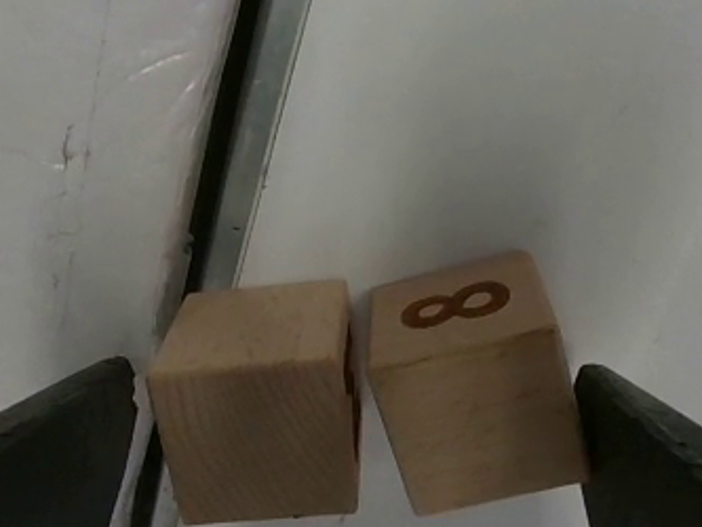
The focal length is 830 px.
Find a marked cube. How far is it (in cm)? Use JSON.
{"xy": [475, 388], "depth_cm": 12.5}
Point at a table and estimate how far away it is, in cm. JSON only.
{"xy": [700, 30], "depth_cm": 13.2}
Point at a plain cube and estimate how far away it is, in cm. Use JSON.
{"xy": [251, 405], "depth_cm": 12.7}
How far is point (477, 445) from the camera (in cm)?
12.9
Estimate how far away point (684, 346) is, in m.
0.15
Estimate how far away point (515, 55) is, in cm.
13.4
